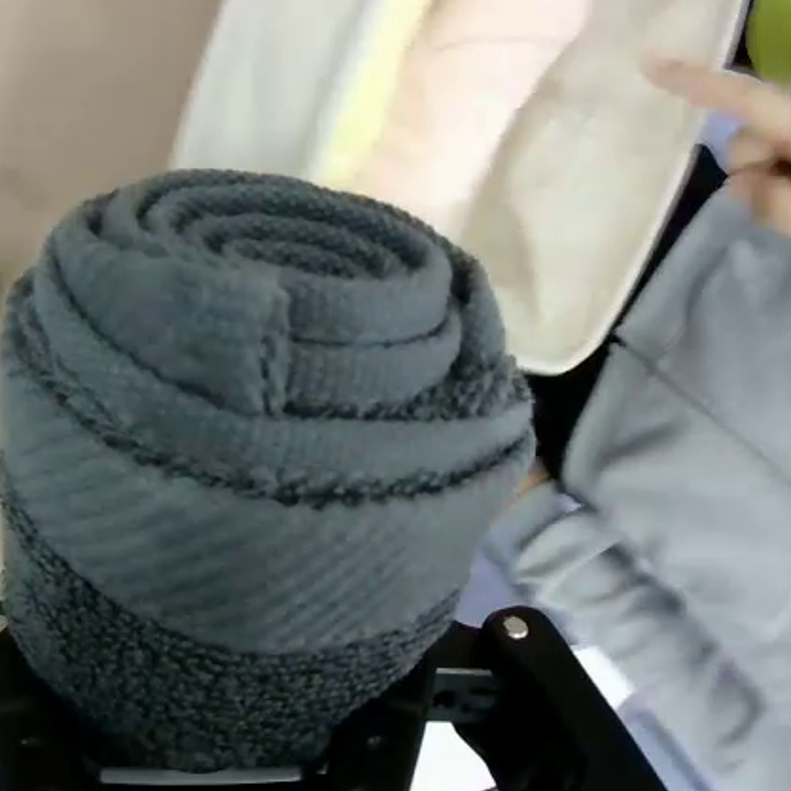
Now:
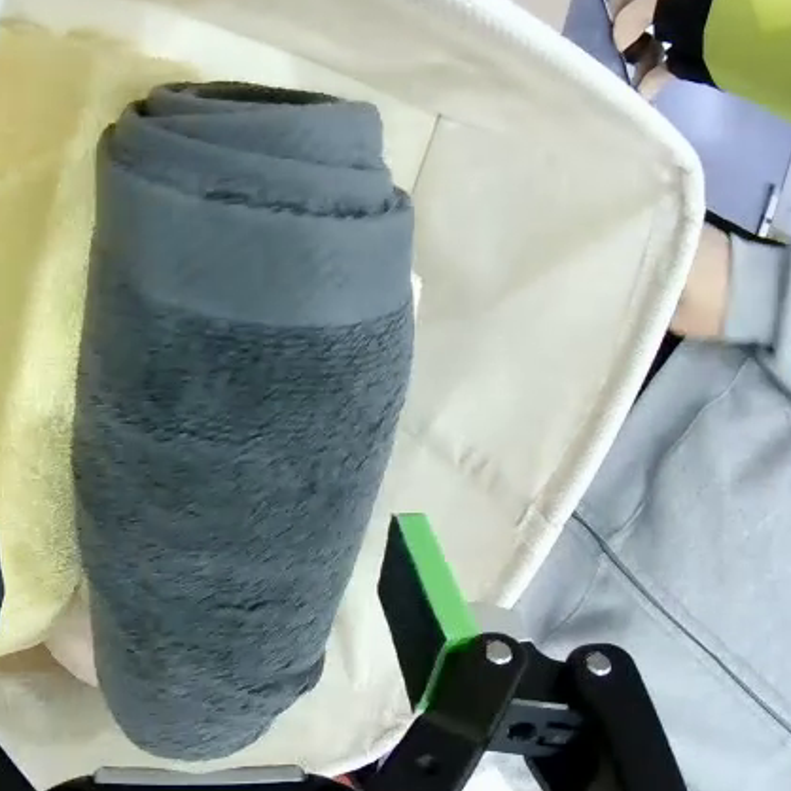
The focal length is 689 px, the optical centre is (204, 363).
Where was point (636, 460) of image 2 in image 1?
[678, 295]
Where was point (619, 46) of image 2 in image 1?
hidden
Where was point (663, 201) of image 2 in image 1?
out of view
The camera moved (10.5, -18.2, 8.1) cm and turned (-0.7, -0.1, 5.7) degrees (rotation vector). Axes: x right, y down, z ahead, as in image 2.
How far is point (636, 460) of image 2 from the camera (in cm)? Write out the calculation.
In image 1: (678, 295)
Lens distortion: too large to triangulate
Estimated depth ≈ 43.9 cm
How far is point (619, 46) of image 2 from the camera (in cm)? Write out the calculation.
In image 1: hidden, so can't triangulate
Estimated depth ≈ 134.5 cm
